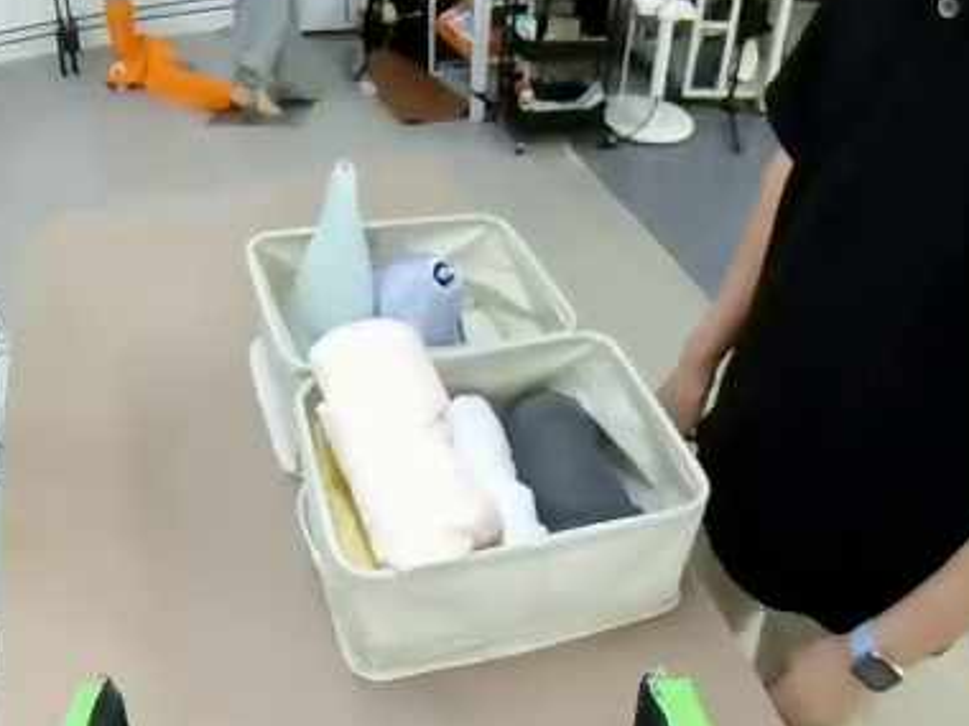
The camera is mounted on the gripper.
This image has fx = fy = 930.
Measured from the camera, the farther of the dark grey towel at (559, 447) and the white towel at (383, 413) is the dark grey towel.
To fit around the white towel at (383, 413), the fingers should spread 8.1 cm.
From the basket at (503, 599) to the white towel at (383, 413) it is 15.8 cm.
